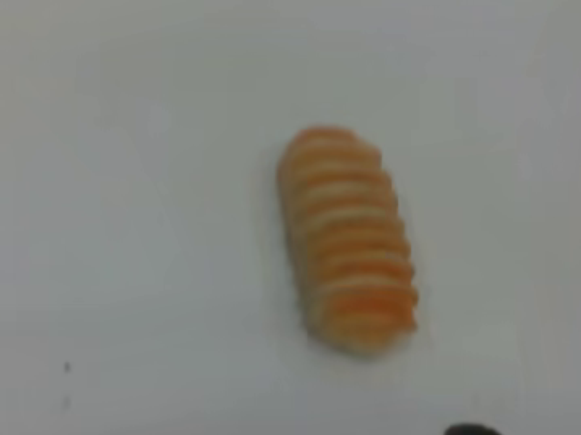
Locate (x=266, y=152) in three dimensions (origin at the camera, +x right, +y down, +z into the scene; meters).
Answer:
(-0.015, -0.040, 0.610)

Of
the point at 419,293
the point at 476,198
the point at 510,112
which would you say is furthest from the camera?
the point at 510,112

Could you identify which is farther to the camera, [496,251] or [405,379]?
[496,251]

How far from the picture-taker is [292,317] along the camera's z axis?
0.536 m

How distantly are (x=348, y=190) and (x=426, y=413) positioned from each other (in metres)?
0.127

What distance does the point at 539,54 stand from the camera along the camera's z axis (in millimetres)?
664

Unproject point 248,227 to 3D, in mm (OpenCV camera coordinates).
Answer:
(-24, 6, 575)

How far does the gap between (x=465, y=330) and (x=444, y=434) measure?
64mm

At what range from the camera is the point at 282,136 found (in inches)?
24.34

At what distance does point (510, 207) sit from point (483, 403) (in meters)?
0.133

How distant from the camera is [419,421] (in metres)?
0.498

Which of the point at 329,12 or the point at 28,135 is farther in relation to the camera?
the point at 329,12

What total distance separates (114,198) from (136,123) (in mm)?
60

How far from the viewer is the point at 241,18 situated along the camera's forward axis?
2.243 ft

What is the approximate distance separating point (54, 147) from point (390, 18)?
24.3 centimetres

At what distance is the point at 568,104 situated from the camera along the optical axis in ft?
2.085

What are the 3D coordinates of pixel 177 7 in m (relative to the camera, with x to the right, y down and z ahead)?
(-0.077, -0.143, 0.690)

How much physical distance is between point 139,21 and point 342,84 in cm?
14.6

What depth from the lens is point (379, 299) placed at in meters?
0.500

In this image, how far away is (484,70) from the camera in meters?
0.654

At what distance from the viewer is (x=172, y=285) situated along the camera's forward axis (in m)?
0.550

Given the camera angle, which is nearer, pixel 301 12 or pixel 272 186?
pixel 272 186

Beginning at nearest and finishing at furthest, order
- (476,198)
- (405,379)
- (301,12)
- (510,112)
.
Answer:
1. (405,379)
2. (476,198)
3. (510,112)
4. (301,12)
